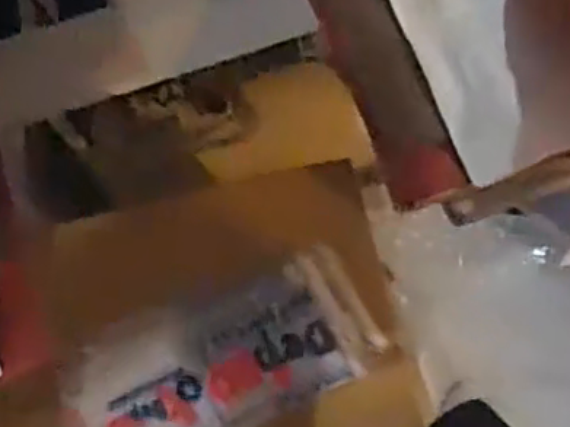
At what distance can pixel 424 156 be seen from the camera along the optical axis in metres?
0.572

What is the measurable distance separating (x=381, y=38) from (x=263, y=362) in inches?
13.26

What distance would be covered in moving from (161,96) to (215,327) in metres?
0.485

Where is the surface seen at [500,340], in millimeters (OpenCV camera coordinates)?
(314, 184, 1224)

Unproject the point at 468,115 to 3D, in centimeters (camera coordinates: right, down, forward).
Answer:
(12.1, -6.4, 56.0)

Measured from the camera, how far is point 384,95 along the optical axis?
587 millimetres

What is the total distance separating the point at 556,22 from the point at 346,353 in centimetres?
35.4

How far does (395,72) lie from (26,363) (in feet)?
1.473

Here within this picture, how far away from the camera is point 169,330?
81.3 cm

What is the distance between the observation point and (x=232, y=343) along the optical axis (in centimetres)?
80.4

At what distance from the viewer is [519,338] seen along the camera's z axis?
1222 mm

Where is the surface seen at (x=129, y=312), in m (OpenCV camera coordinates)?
(-0.150, 0.095, 0.815)

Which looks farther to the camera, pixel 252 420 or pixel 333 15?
pixel 252 420

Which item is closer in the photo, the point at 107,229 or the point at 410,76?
the point at 410,76

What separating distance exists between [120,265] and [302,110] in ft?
1.579

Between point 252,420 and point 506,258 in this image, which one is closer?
point 252,420

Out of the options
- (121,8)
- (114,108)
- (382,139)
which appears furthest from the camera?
(114,108)

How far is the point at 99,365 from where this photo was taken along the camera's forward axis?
80.3cm

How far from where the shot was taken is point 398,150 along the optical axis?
579mm

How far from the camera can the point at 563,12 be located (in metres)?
0.586

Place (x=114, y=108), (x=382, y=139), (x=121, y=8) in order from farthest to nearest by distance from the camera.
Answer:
(x=114, y=108) → (x=121, y=8) → (x=382, y=139)

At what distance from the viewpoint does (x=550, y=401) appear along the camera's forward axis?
1214 mm

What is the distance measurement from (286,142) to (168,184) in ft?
0.594
